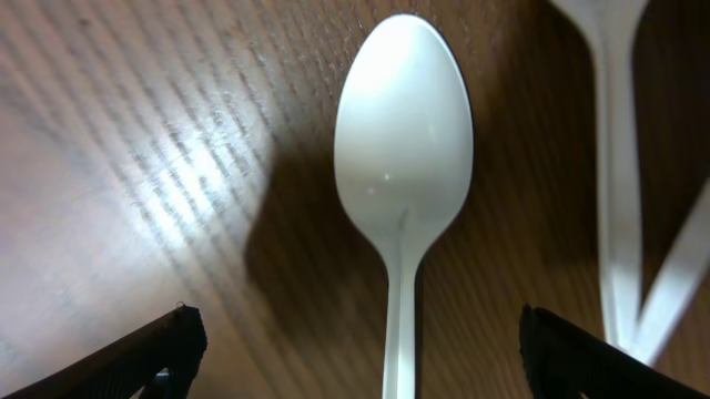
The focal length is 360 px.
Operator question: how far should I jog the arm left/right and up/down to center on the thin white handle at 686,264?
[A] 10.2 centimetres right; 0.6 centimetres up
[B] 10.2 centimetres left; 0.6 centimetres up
[A] 10.2 centimetres right; 0.6 centimetres up
